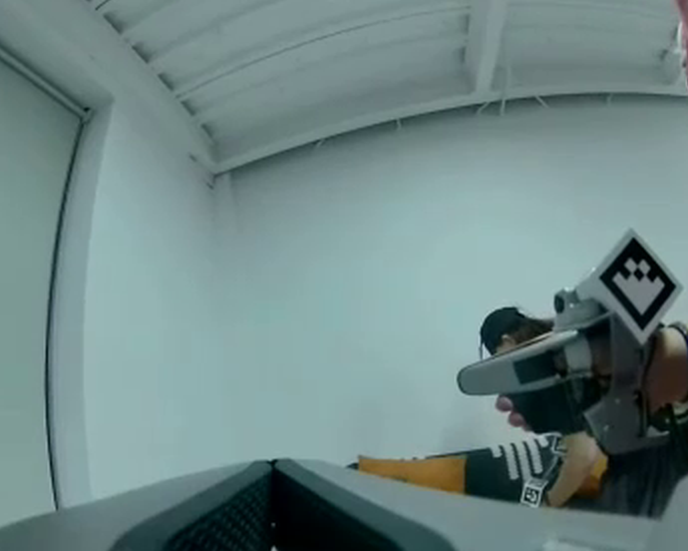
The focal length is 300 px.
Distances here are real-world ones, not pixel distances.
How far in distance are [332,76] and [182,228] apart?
1292 millimetres

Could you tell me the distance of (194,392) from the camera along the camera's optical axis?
4.256 ft

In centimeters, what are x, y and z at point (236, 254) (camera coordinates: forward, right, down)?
(186.6, -68.9, -14.5)

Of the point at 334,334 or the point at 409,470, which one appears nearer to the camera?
the point at 409,470

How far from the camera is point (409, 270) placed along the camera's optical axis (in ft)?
5.675

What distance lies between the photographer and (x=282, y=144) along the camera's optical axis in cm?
189.8

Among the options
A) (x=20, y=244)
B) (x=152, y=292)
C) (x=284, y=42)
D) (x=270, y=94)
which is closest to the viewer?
(x=20, y=244)

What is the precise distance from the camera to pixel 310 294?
68.79 inches

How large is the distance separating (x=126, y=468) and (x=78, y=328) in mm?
545

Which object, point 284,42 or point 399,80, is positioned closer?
point 284,42

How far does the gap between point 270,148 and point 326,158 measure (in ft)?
1.236

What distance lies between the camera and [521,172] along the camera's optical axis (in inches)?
71.86

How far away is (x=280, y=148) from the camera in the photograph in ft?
6.317

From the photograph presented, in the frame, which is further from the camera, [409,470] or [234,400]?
[234,400]

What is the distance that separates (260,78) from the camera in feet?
5.235

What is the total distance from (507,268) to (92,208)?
79.97 inches

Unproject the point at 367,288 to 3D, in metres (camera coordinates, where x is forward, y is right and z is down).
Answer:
(1.723, 0.135, 0.072)

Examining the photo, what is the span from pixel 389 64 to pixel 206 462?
2487 mm

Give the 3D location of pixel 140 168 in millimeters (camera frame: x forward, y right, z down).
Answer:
(1219, -961, -556)

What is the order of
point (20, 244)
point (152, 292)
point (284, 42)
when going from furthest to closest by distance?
point (284, 42) → point (152, 292) → point (20, 244)

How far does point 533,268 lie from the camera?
1.665m

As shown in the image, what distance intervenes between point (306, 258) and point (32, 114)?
1591 mm

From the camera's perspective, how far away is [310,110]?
1895 mm
